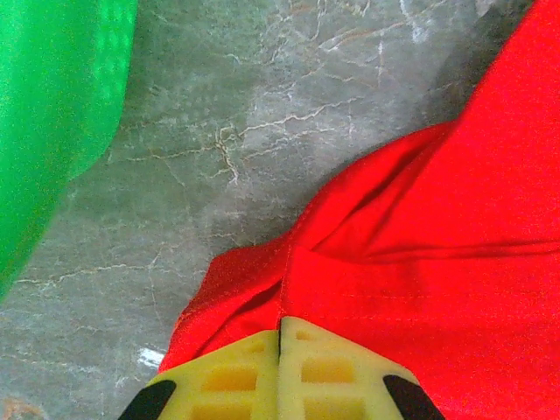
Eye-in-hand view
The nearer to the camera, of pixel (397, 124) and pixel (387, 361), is pixel (387, 361).
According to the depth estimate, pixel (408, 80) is 12.9 cm from the camera.
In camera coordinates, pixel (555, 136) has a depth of 12.7 cm.
